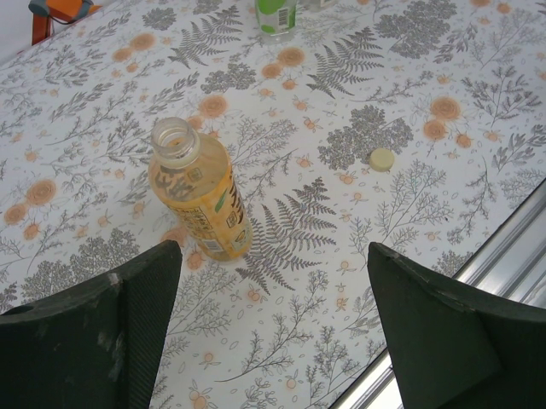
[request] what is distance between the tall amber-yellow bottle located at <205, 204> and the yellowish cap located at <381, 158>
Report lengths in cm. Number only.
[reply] 26.5
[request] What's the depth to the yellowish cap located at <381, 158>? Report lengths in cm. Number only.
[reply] 42.1
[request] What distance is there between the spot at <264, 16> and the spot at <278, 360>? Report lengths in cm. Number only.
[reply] 46.5
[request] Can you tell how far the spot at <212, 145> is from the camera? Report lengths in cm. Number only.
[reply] 24.5
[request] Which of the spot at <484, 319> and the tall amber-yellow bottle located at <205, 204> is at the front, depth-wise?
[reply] spot at <484, 319>
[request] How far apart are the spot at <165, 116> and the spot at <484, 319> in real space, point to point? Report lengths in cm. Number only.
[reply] 48.7
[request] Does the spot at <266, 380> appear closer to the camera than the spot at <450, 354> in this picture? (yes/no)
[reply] No.
